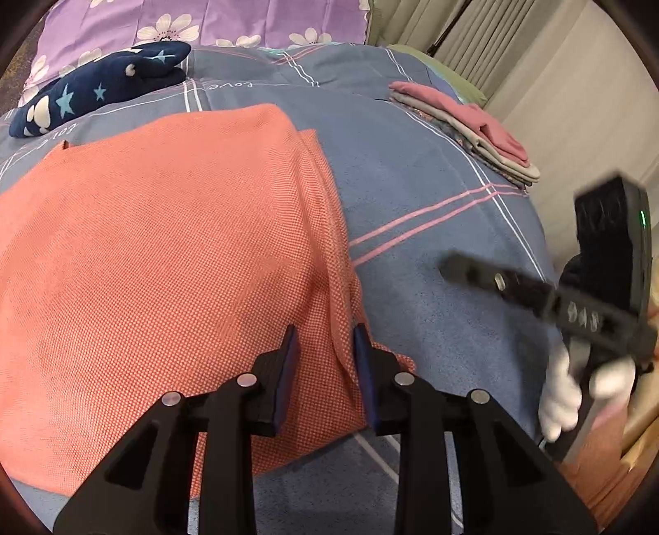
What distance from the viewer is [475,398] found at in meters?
0.061

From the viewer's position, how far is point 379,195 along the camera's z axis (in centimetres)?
18.4

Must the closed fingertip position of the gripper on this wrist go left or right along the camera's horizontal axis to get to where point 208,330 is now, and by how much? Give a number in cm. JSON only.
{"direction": "left", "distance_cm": 4.8}

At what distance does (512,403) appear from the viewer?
0.131m

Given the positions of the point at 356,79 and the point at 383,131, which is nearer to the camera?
the point at 383,131

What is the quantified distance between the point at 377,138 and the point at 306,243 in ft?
0.553

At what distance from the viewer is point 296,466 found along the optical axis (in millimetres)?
83

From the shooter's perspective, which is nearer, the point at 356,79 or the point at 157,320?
the point at 157,320

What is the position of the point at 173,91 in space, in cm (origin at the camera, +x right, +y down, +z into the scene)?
(-18.6, -21.5, 20.7)

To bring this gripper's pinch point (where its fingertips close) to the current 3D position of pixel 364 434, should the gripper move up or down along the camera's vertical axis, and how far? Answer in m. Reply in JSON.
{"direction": "down", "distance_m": 0.043}

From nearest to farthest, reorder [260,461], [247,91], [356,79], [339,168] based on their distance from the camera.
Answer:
1. [260,461]
2. [339,168]
3. [247,91]
4. [356,79]

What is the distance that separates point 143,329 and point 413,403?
10.6 cm

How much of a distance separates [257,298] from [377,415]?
0.070 metres

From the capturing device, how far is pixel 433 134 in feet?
0.910

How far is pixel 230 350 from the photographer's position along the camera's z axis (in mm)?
92

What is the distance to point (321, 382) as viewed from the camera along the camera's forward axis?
100mm

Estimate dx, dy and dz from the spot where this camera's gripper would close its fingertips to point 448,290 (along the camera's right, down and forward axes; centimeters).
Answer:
(8.6, -1.8, 3.1)

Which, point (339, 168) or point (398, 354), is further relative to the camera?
point (339, 168)

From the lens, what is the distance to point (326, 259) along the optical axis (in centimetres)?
12.2

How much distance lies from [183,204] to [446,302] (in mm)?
175

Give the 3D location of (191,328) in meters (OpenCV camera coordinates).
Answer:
(-0.055, 0.025, 0.091)

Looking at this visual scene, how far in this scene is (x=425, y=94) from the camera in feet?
1.166

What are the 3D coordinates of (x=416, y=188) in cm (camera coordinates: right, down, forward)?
(8.0, -7.0, 20.5)

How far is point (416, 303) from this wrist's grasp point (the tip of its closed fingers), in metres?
0.059

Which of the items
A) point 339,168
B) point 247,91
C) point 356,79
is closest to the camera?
point 339,168

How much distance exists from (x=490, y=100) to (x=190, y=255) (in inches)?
48.02

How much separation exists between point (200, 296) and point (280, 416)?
6.2 centimetres
